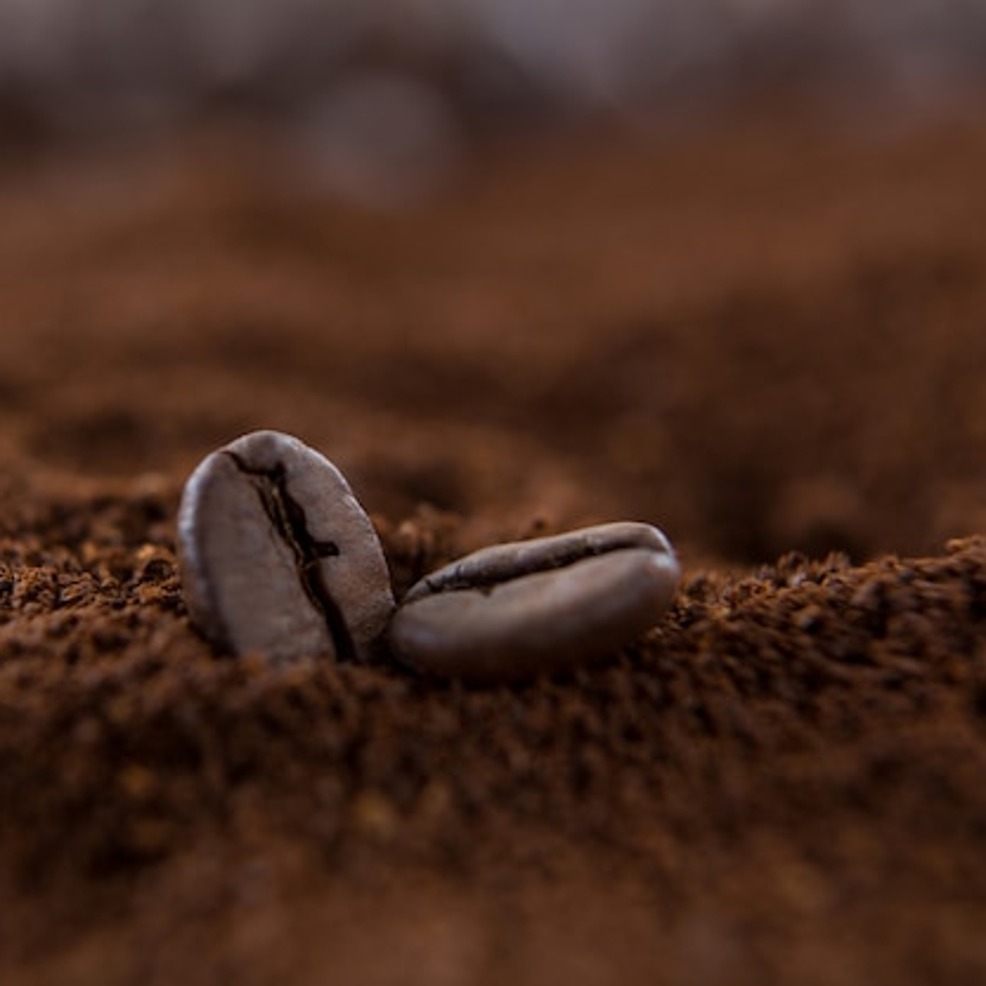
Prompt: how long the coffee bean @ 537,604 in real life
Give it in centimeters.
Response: 1.0cm

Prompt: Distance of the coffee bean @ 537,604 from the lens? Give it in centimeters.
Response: 5.6cm

